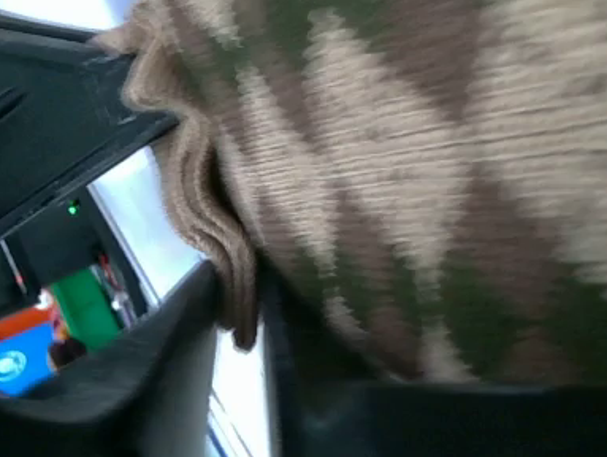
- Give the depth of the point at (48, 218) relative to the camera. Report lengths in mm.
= 498
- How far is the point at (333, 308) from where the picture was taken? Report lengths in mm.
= 108
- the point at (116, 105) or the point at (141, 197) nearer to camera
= point at (116, 105)
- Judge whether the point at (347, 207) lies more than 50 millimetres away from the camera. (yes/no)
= Yes
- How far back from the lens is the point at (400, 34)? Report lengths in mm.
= 68
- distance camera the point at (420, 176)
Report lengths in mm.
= 74
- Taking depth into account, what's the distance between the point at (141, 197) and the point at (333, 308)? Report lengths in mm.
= 217
